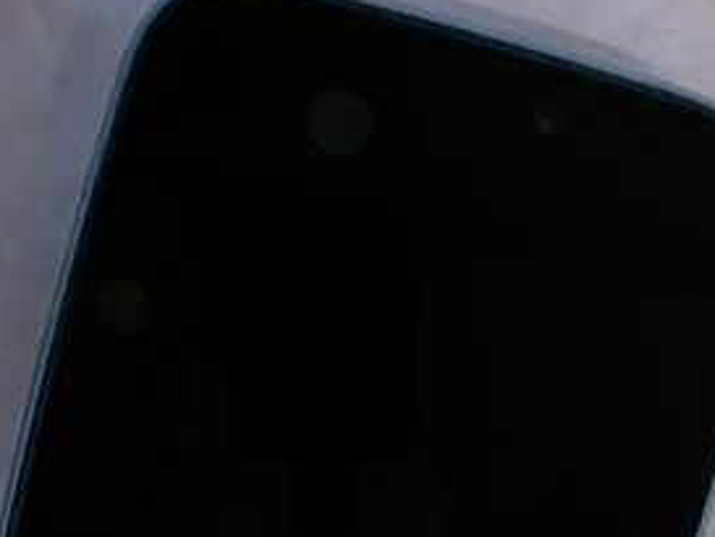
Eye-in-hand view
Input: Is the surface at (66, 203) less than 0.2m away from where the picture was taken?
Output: yes
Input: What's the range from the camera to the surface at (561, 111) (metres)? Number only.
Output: 0.100
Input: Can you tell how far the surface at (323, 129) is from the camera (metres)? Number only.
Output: 0.098
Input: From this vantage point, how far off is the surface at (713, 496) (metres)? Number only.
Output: 0.102
